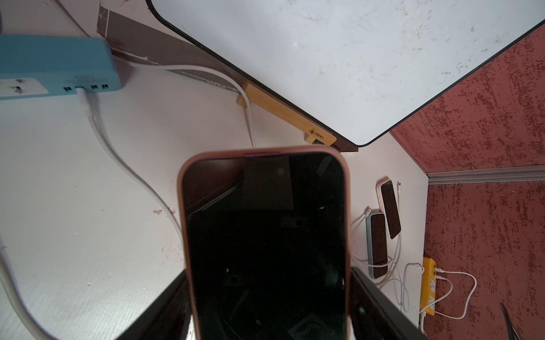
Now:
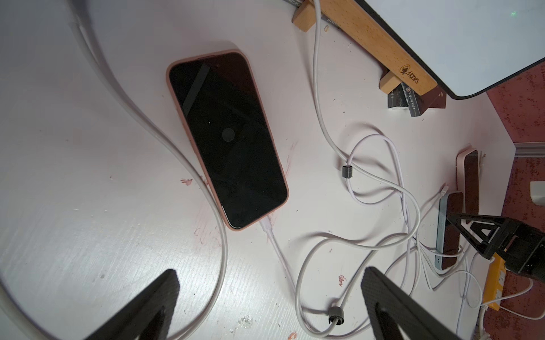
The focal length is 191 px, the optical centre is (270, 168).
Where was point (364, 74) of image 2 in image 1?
[292, 131]
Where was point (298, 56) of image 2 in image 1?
[241, 123]
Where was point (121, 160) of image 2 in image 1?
[111, 198]
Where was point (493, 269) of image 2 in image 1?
[424, 278]
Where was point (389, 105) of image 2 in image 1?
hidden
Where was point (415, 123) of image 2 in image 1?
hidden
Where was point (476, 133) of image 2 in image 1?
[389, 168]
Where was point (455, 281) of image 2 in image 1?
[391, 289]
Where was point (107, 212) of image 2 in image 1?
[97, 235]
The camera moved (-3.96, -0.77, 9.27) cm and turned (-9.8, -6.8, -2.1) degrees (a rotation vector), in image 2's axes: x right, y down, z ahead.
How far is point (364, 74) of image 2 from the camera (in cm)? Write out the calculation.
Match in image 1: (292, 131)
Lens distortion: small
With the camera's turn undone = (292, 131) rotated by (9.8, 6.8, 2.1) degrees = (319, 96)
Disparity in x = 319 - 364 = -45 px
Pixels from centre = 319 - 270 = 49 px
Depth = (focal length · move right - pixels from centre · move ahead) / disparity = (191 · (-3.96) - 49 · 9.27) / (-45) = (-756.36 - 454.23) / (-45) = -1210.59 / (-45) = 26.9 cm
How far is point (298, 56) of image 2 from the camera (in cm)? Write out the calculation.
Match in image 1: (241, 123)
Lens distortion: small, but non-square pixels can throw off triangulation
Depth by eye ≈ 21.6 cm
